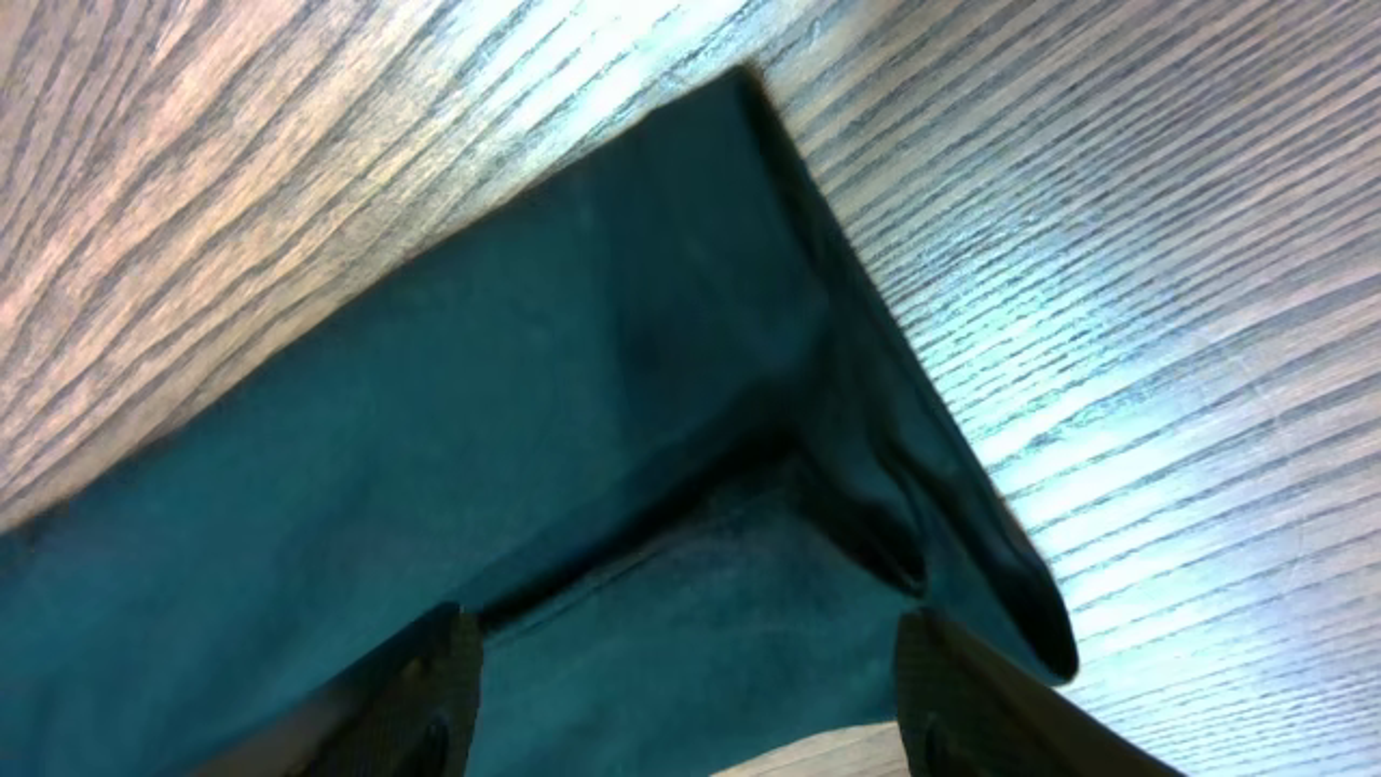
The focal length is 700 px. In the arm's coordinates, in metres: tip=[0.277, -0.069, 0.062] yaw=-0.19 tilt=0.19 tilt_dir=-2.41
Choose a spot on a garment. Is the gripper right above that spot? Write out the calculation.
Garment: at (540, 411)
Where the gripper would land: (723, 371)
Error right in the image ~ -0.043 m
Error up in the image ~ -0.014 m
Image right, in the arm's axes = (cos(yaw), sin(yaw)) = (cos(-0.19), sin(-0.19)) = (0.982, -0.189)
Image up, in the arm's axes = (-sin(yaw), cos(yaw)) = (0.189, 0.982)
Move = error right * image right + error up * image up = -0.043 * (0.982, -0.189) + (-0.014) * (0.189, 0.982) = (-0.045, -0.006) m
Goal = tip + move = (0.277, -0.069) + (-0.045, -0.006) = (0.232, -0.075) m
Distance to move = sqrt((-0.045)**2 + (-0.006)**2) = 0.045 m
Lined up (within 0.02 m)? 0.045 >= 0.02, so no
